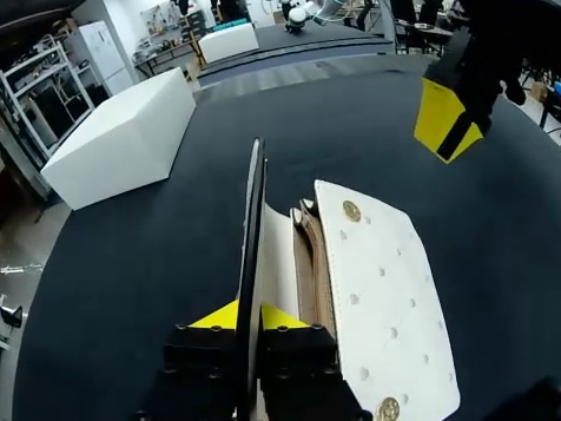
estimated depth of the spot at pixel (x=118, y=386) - 7.8 inches.
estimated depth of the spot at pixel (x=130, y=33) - 145.4 inches.
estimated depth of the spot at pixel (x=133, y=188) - 18.2 inches.
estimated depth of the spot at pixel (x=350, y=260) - 6.5 inches.
